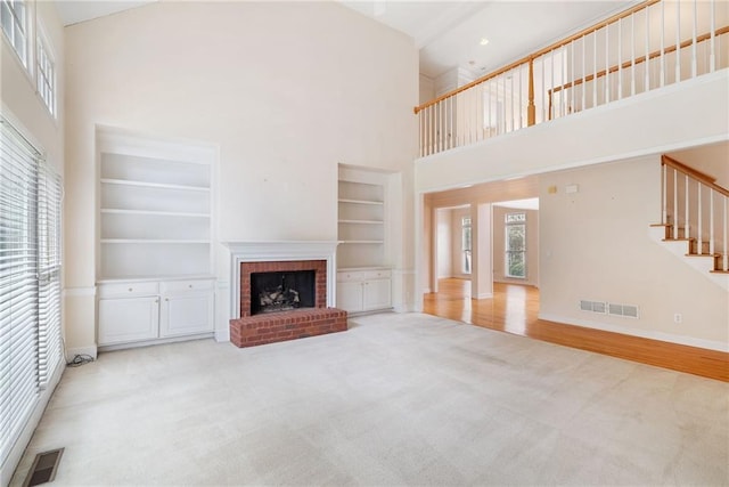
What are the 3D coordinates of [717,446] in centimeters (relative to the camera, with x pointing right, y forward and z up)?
(227, 227, -131)

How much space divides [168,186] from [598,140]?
543cm

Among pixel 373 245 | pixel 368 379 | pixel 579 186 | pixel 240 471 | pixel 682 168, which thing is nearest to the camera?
pixel 240 471

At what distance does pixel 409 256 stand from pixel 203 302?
3703mm

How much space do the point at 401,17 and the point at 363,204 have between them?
3.47 metres

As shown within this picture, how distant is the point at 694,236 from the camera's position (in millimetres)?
4883

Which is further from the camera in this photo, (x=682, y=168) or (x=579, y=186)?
(x=579, y=186)

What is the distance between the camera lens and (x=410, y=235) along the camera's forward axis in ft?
22.4

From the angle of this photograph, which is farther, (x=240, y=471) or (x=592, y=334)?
(x=592, y=334)

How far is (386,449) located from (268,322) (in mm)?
2844

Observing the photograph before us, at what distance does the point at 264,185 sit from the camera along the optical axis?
522 cm

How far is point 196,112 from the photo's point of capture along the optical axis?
15.5 ft

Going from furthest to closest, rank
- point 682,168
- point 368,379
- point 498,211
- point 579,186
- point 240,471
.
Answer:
point 498,211, point 579,186, point 682,168, point 368,379, point 240,471

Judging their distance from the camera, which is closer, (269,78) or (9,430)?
(9,430)

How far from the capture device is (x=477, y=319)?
6.09 meters

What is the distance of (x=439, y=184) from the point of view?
638 centimetres

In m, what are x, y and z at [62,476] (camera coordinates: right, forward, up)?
(-1.69, 1.98, -1.30)

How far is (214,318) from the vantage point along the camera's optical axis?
486 cm

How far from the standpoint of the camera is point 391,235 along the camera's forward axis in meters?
6.86

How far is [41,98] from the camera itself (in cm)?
283

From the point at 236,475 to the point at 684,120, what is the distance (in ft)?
16.1

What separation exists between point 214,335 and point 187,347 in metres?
0.46

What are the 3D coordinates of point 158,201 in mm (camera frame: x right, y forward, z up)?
(-2902, 4984, 595)
